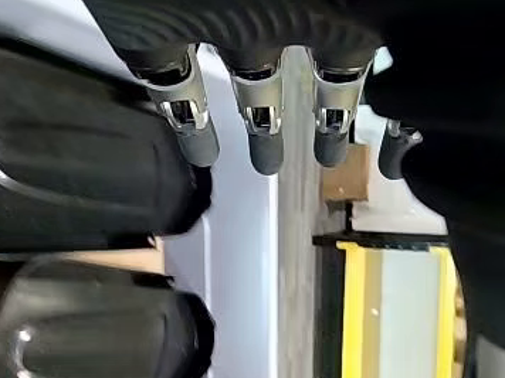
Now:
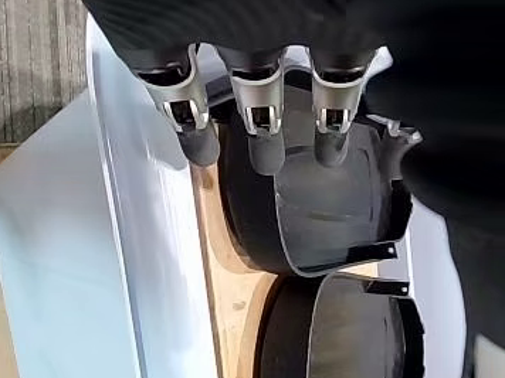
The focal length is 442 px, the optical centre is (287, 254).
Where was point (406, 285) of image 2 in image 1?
[170, 278]
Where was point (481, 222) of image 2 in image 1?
on the gripper
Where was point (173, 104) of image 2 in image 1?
on the gripper
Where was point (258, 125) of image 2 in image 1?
on the gripper
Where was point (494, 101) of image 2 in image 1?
on the gripper
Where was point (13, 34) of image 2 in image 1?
out of view
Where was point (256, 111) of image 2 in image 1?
on the gripper
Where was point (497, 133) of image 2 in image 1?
on the gripper
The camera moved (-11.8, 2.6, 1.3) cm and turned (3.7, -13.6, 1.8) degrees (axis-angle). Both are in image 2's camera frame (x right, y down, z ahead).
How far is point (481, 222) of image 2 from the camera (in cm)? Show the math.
Same point in image 1: it moves with the camera, so can't triangulate
Depth ≈ 5.8 cm
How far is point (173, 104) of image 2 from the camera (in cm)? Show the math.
Same point in image 1: it moves with the camera, so can't triangulate
Depth ≈ 13.7 cm
